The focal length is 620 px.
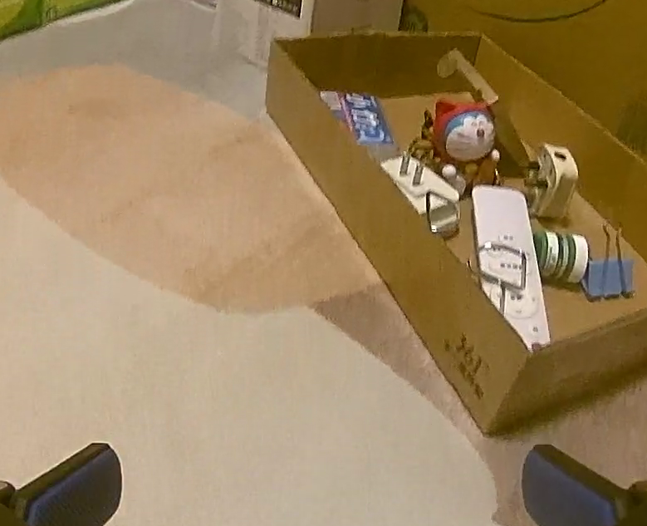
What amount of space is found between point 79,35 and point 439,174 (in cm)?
41.9

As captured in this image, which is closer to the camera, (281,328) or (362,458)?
(362,458)

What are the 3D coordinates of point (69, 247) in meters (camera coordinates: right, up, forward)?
(-0.157, 0.011, 0.361)

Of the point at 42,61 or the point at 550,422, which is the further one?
the point at 42,61

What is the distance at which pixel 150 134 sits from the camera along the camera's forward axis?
0.464m

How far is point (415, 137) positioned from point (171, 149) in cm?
19.7

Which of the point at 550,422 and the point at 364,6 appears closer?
the point at 550,422

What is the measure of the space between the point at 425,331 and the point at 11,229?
26.7cm

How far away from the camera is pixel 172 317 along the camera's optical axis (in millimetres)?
330

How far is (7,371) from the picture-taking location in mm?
286

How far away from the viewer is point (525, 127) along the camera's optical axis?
519 millimetres

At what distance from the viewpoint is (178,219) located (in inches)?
15.42

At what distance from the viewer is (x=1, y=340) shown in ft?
0.988

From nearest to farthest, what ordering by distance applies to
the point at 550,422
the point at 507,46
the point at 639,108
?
the point at 550,422, the point at 639,108, the point at 507,46

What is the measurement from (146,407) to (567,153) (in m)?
0.330

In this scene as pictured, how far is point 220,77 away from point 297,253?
246 mm

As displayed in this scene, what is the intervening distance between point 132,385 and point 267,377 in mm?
69

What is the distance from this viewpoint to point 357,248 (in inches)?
15.39

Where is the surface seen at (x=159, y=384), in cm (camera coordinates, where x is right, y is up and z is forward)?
(-8.2, -6.0, 29.7)

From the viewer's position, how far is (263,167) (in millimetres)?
446

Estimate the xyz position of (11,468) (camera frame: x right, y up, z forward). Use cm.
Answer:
(-14.4, -9.3, 24.8)

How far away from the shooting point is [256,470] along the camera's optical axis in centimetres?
26.8

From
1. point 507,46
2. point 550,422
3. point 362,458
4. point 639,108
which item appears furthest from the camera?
point 507,46
